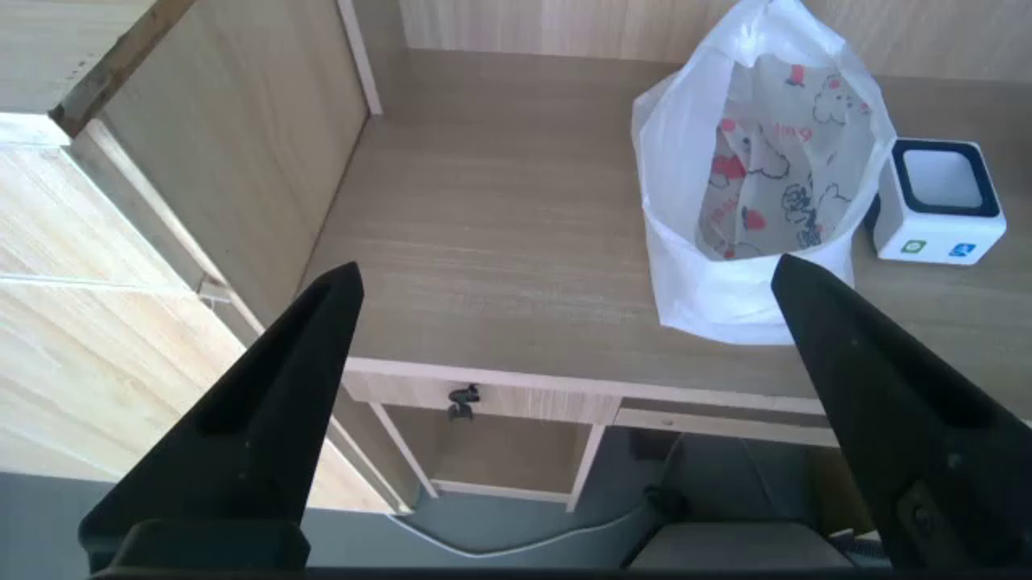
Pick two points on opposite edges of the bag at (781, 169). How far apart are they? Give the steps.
Real size ~ 20.8 cm
Edges: (641, 188), (887, 155)
Size in the image = sqrt((887 - 641)**2 + (188 - 155)**2) = 248 px
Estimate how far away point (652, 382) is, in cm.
45.4
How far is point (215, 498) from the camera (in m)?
0.073
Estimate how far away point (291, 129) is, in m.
0.471
